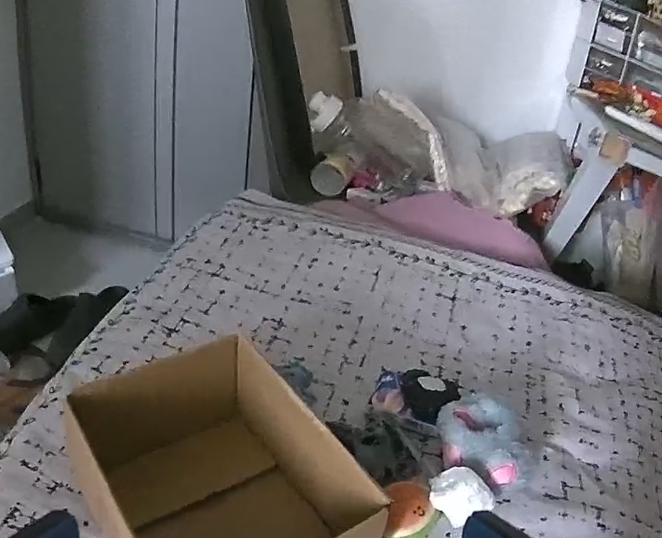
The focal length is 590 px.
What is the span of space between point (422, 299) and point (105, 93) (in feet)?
3.733

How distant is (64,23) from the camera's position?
1.361 meters

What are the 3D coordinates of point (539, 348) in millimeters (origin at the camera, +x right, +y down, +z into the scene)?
(249, 87, 659)

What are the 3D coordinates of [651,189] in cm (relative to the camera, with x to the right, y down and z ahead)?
(62.3, -18.0, 101.2)

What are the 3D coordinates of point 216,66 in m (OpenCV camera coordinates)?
(-0.261, -0.497, 1.331)

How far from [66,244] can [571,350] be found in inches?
55.57

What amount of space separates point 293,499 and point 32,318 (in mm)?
987

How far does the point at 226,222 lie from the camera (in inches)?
31.39

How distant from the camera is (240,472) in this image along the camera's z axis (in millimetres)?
459

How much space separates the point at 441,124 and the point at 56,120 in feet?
3.563

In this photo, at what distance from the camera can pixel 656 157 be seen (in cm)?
71.0

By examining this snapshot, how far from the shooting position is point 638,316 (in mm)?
743

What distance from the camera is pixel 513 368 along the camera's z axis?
62.5 centimetres

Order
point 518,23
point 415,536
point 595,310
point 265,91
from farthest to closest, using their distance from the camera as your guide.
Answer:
point 518,23, point 265,91, point 595,310, point 415,536

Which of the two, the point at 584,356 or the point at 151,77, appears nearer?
the point at 584,356

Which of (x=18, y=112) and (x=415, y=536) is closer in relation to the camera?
(x=415, y=536)

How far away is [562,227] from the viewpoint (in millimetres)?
936

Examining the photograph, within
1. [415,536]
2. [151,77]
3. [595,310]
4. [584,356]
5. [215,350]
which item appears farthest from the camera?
[151,77]

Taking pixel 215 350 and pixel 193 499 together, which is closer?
pixel 193 499

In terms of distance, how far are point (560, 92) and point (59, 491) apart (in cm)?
115.1

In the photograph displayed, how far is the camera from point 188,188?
151.5 centimetres

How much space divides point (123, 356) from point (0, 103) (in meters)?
1.245

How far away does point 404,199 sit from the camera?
0.937m
